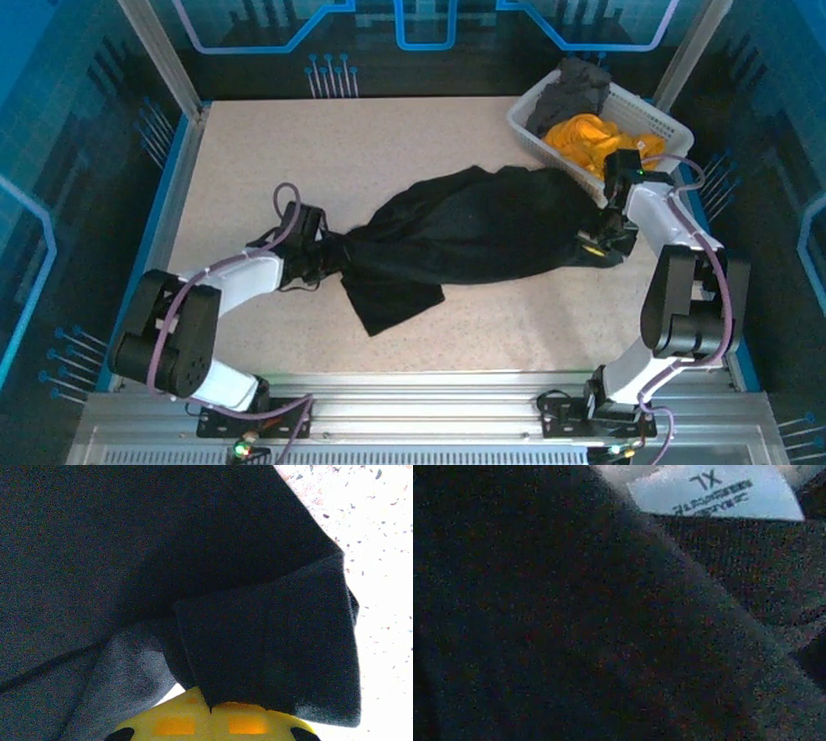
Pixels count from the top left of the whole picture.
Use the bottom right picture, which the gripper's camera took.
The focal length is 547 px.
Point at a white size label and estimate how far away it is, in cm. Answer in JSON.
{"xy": [713, 484], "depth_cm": 11.0}
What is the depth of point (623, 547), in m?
0.085
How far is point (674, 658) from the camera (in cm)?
8.3
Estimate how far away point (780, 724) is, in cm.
7.9
